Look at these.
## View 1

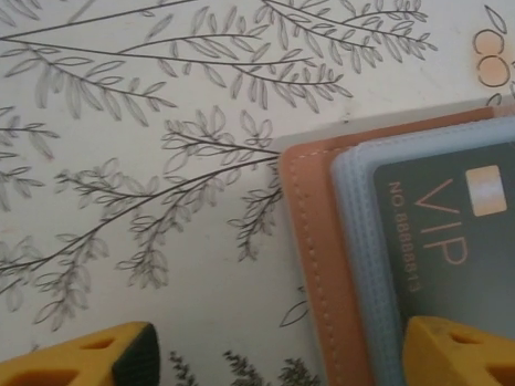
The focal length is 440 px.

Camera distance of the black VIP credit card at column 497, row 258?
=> Approx. 10.1 centimeters
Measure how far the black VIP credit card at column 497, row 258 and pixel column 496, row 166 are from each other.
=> Approx. 2.2 centimeters
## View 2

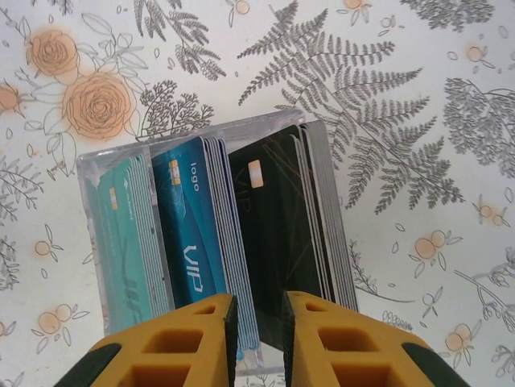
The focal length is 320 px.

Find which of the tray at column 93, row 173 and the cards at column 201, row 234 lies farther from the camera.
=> The tray
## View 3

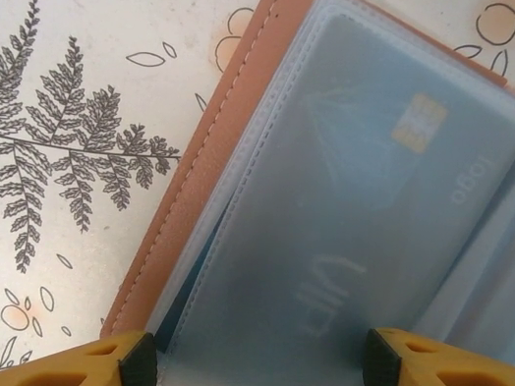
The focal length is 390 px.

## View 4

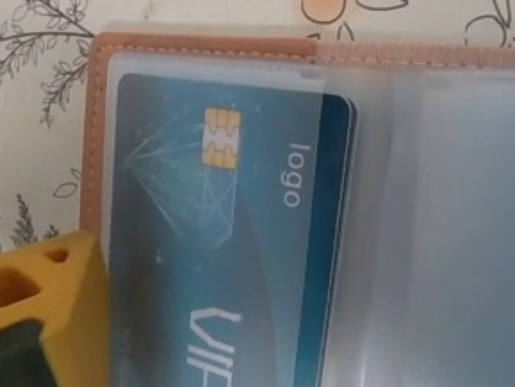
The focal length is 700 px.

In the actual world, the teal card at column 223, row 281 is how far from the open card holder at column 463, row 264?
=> Approx. 4.7 centimeters
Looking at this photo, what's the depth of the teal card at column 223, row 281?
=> Approx. 13.9 centimeters
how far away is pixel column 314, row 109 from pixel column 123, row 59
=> Approx. 5.2 centimeters
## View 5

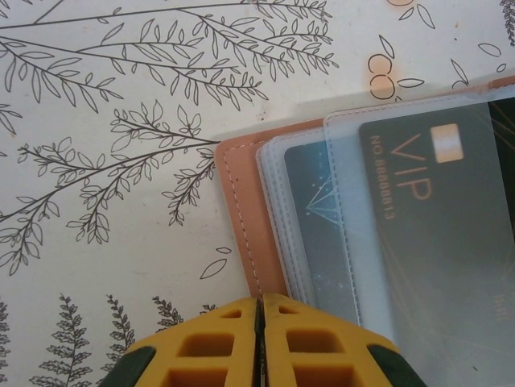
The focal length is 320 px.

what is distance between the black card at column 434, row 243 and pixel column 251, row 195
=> Approx. 5.8 centimeters
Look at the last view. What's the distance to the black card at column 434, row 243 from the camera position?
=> Approx. 9.7 centimeters
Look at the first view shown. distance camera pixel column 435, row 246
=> Approx. 10.0 centimeters
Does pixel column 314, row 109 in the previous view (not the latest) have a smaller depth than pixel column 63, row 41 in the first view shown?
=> No
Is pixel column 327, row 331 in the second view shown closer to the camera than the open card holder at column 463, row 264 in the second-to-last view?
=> Yes
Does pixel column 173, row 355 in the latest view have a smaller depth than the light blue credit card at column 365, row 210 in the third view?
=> Yes
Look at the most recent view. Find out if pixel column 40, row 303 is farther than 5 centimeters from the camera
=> Yes
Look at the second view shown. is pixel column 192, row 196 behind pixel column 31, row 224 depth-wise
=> No
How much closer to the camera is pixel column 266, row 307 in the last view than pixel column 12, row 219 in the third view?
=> 2.1 centimeters
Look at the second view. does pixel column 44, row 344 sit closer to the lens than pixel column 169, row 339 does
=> No
